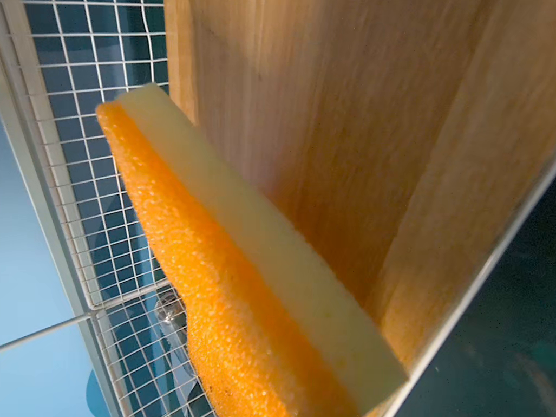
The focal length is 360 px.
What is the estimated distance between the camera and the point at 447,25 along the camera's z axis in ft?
0.252

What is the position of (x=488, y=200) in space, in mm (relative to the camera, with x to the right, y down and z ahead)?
(48, -2, 79)

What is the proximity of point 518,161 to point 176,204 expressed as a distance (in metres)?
0.084

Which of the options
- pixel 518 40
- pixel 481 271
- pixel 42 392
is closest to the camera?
pixel 518 40

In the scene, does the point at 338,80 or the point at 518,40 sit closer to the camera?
the point at 518,40

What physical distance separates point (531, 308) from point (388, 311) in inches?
1.67

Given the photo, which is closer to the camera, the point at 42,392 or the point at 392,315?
the point at 392,315

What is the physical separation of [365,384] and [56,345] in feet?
1.798

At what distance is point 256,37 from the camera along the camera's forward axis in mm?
137

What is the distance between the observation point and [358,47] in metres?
0.098

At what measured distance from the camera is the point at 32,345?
48.6cm

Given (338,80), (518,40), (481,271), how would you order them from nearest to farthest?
1. (518,40)
2. (481,271)
3. (338,80)

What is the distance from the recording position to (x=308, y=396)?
0.074 m

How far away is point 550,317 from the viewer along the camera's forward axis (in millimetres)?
83

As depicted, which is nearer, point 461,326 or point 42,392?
point 461,326

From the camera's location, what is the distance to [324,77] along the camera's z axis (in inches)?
4.43

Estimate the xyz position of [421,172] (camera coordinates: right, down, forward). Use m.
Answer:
(0.038, -0.009, 0.092)

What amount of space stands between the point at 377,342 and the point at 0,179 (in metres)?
0.374

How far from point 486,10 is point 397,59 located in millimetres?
23

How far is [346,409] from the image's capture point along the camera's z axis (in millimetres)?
72

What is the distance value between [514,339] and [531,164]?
50 millimetres

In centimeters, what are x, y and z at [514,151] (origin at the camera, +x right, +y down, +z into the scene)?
(5.0, -1.1, 7.1)

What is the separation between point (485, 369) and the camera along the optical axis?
10.3 cm
